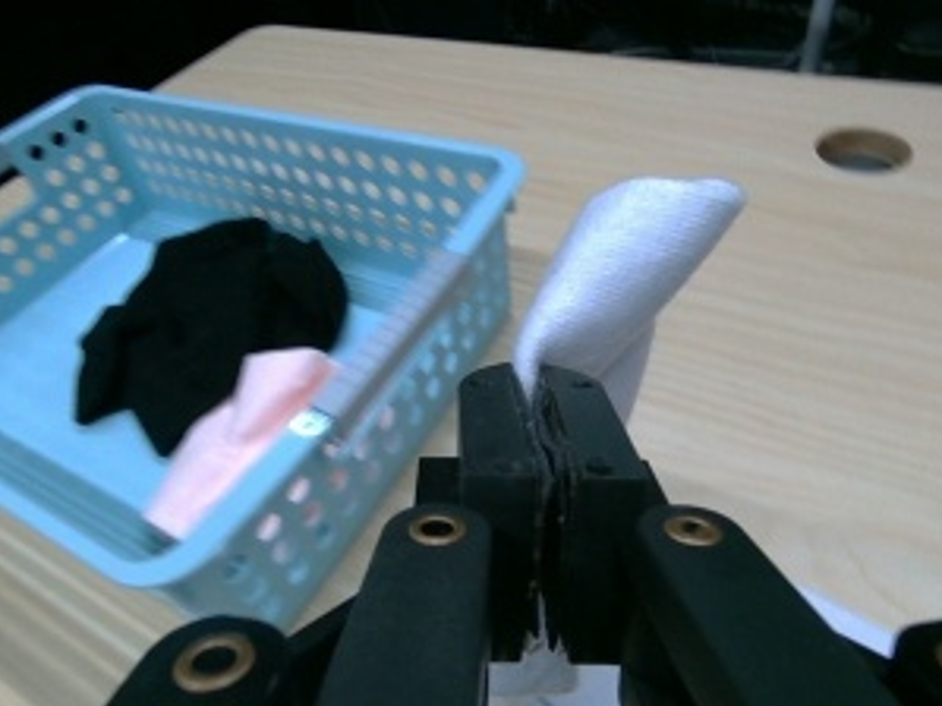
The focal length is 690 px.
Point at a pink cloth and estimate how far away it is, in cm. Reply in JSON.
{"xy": [225, 433], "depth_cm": 28.4}
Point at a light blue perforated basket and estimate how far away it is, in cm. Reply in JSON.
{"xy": [461, 174], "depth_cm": 29.4}
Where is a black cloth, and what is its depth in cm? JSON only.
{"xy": [200, 316], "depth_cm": 33.4}
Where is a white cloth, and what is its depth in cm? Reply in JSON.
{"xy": [625, 269], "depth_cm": 11.0}
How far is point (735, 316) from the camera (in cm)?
31.7
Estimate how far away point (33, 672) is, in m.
0.248
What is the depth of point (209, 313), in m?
0.334
